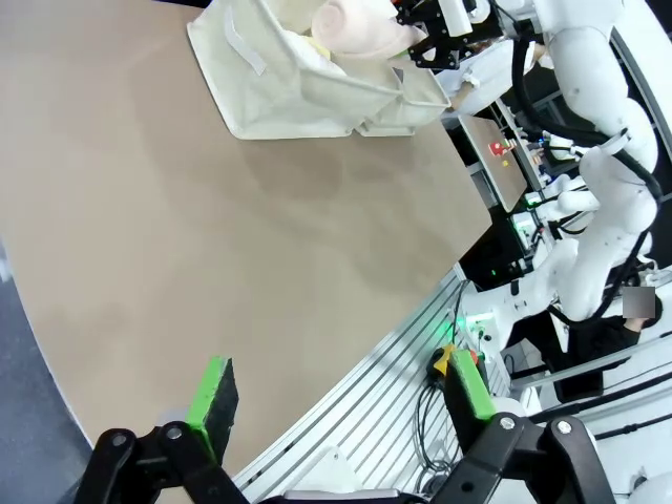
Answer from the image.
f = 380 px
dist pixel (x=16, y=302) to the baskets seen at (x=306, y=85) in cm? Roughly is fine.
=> 38 cm
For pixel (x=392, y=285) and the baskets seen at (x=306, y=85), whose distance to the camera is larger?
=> Pixel (x=392, y=285)
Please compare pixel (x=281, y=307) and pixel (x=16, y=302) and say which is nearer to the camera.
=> Pixel (x=16, y=302)
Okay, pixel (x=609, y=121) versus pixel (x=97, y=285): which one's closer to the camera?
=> Pixel (x=97, y=285)
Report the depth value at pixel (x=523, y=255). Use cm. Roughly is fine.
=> 191 cm
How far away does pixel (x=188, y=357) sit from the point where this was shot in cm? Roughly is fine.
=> 32 cm
